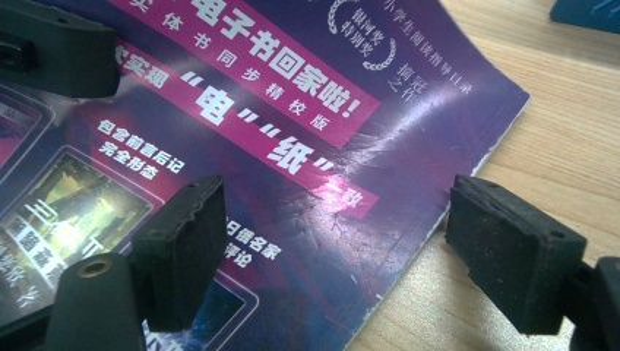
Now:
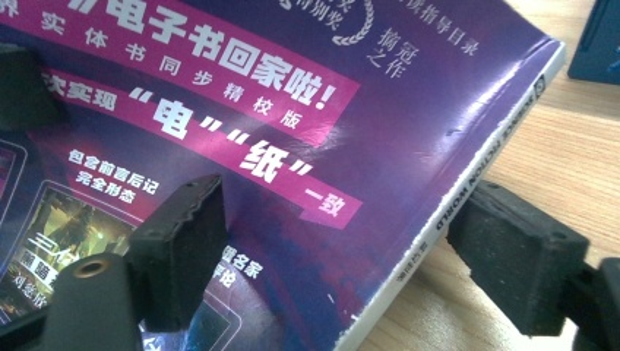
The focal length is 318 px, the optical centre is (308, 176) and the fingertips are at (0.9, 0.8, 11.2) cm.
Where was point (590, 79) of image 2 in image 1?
[570, 22]
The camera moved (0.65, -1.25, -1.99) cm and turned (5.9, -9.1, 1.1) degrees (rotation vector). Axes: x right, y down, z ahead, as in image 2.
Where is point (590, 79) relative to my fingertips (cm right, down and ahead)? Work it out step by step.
In image 1: (570, 22)
Lens distortion: small
Corrected for the turn = (570, 22) rotated by (-5.9, 9.1, -1.1) degrees = (648, 34)
Disparity in x = 648 - 590 = 58 px
Pixels from centre = 648 - 308 = 340 px
Depth = (focal length · move right - pixels from centre · move ahead) / disparity = (318 · 0.65 - 340 · (-1.99)) / 58 = (206.7 - (-676.6)) / 58 = 883.3 / 58 = 15.2 cm
Right of the camera = (x - centre x) · depth / focal length = (590 - 308) · 15.2 / 318 = 13.5 cm
Down from the camera = (y - centre y) · depth / focal length = (79 - 176) · 15.2 / 318 = -4.6 cm
Offset = (right, down, depth) - fingertips = (13.5, -4.6, 15.2) - (0.9, 0.8, 11.2) = (12.6, -5.4, 4.0) cm
Between the fingers? no
